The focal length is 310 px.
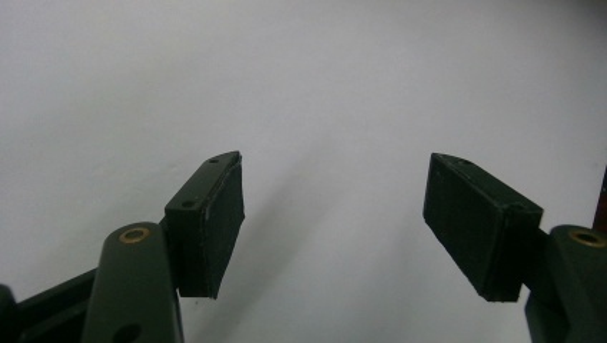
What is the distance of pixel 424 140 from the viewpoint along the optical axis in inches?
7.02

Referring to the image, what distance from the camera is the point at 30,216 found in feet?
0.406

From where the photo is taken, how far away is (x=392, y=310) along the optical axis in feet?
0.459

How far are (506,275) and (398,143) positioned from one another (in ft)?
0.356

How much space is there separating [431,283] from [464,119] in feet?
0.337

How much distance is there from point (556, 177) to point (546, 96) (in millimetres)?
62

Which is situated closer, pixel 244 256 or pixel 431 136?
pixel 244 256

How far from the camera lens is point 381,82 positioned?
18.7 centimetres

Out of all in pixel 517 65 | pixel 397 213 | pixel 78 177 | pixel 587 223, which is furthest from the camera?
pixel 517 65

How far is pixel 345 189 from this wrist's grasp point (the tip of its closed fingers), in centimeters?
4.7

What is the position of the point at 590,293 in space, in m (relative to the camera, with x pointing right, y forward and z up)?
(0.048, 0.052, -0.020)

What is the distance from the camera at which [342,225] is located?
5.91 inches

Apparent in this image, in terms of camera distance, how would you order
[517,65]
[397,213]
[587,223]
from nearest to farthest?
[397,213], [587,223], [517,65]

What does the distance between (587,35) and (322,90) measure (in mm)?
234

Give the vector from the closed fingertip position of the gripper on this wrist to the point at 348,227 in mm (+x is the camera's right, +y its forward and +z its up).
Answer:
(12, 39, -25)

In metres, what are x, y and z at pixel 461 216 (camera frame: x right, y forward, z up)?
(0.043, 0.085, -0.012)

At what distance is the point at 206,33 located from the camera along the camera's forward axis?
0.574ft

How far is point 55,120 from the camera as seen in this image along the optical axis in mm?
140

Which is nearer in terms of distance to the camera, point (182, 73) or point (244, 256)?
point (244, 256)

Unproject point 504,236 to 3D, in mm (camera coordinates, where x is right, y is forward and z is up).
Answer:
(46, 70, -15)

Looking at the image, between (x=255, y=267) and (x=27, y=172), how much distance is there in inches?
4.09

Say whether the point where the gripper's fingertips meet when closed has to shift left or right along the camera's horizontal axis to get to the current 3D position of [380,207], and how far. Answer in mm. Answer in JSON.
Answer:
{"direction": "right", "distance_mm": 29}

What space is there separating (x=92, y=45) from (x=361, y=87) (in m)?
0.145

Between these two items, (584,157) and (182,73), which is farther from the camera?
(584,157)

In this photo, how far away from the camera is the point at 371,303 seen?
139 millimetres

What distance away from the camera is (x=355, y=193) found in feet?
0.516

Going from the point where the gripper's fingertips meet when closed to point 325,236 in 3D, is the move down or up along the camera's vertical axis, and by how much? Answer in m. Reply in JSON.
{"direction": "down", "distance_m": 0.029}
